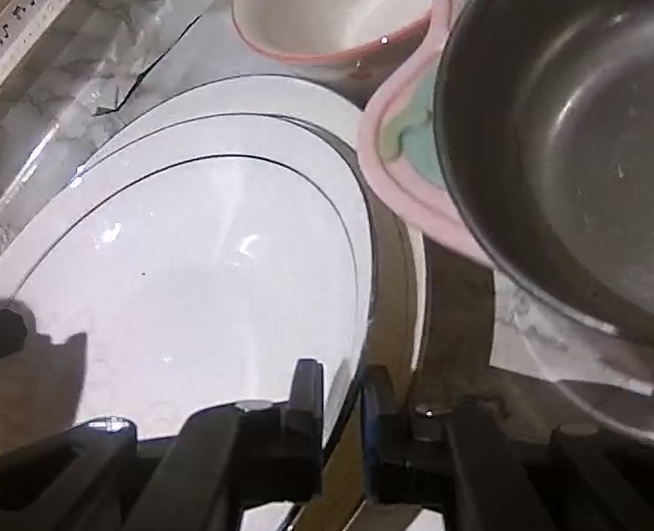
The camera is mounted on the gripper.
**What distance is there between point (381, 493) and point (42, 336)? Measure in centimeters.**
I'd say 16.4 centimeters.

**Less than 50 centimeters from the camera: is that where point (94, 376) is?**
yes

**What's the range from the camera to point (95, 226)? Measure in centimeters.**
The depth is 22.6 centimeters.

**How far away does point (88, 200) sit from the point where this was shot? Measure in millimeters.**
Maybe 229 millimeters.

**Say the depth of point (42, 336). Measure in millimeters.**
Looks like 222 millimeters.

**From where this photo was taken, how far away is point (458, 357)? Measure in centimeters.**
19.7 centimeters.

